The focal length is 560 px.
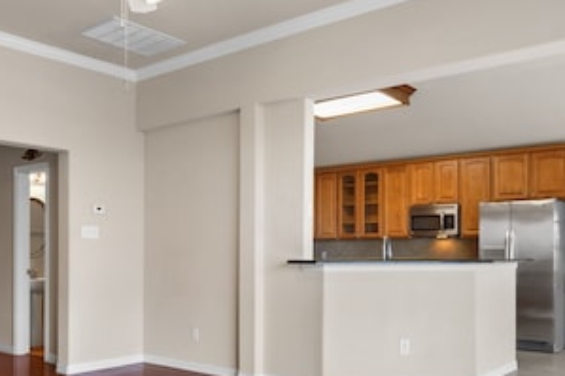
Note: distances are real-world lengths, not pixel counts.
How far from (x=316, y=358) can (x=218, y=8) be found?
2.83m

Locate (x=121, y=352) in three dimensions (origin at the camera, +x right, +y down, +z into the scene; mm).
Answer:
(-1595, 1702, 5895)

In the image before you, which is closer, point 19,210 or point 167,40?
point 167,40

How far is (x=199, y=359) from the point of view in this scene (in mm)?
5468

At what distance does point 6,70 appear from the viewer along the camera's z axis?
5.44 metres

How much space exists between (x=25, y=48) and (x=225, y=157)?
6.40 ft

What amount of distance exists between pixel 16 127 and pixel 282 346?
119 inches

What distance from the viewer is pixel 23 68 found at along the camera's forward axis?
18.2 feet

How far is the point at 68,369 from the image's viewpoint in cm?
551

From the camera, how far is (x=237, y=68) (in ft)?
17.3

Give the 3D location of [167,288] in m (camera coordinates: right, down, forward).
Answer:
(-1.13, 1.05, 5.89)

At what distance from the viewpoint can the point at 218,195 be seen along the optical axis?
5464mm

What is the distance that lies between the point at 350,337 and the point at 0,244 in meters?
4.68

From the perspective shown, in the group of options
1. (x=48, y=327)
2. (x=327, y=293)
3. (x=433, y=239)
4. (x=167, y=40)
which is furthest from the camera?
(x=433, y=239)

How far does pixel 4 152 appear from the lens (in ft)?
23.8

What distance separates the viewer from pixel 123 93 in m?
6.23

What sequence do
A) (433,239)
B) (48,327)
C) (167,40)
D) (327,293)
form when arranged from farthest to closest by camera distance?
(433,239) → (48,327) → (167,40) → (327,293)

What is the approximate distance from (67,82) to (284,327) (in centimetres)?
313

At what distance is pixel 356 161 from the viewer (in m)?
8.20

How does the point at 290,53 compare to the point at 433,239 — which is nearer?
the point at 290,53

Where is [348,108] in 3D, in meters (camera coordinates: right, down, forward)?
(0.69, -0.77, 5.65)

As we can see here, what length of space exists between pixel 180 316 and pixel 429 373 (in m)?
2.59

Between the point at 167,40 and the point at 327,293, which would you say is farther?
the point at 167,40
